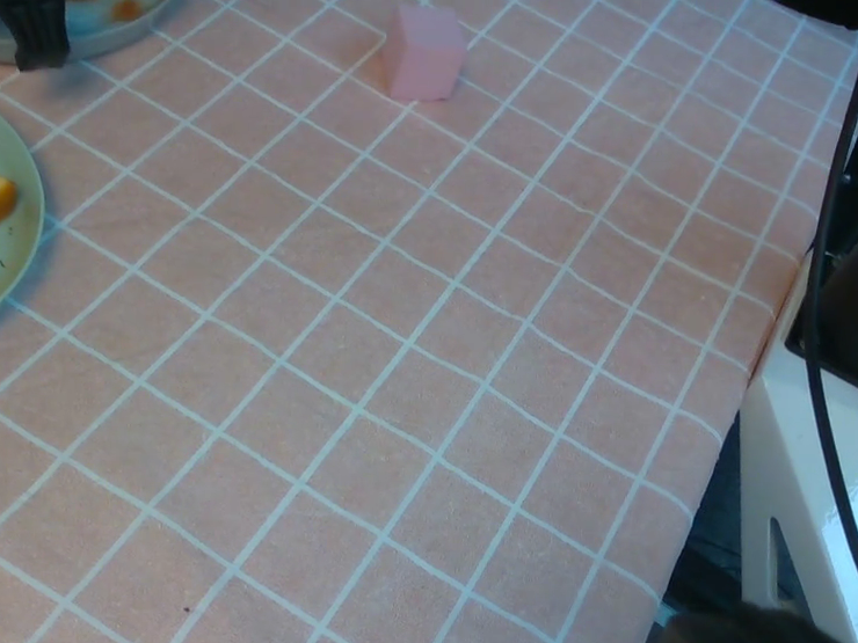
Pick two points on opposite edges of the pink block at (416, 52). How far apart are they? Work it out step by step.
Physical size ~ 5.1 cm
Edge pixels: (382, 52), (465, 52)
Apparent size = 465 - 382 = 83 px
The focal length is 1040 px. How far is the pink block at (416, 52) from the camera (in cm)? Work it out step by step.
Depth = focal length * physical size / apparent size = 1040 * 5.1 / 83 = 63.9 cm
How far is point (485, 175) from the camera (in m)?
0.61
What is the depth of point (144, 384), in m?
0.47
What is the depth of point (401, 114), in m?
0.63
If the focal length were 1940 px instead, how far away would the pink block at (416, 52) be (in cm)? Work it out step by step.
Depth = focal length * physical size / apparent size = 1940 * 5.1 / 83 = 119.2 cm
